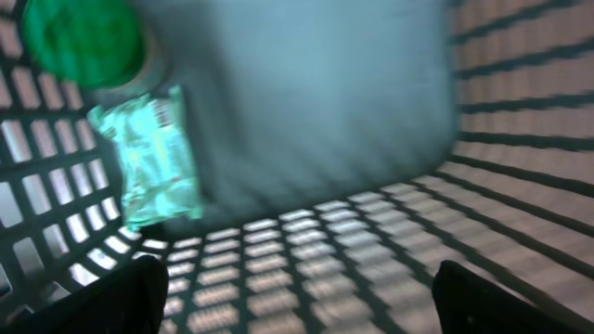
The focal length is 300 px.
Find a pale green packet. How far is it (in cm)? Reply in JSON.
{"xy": [152, 162], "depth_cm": 26.8}
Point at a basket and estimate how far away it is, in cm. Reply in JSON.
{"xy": [520, 110], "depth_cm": 24.6}
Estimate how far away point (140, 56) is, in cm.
21.0
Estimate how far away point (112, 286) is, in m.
0.072
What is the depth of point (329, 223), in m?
0.275
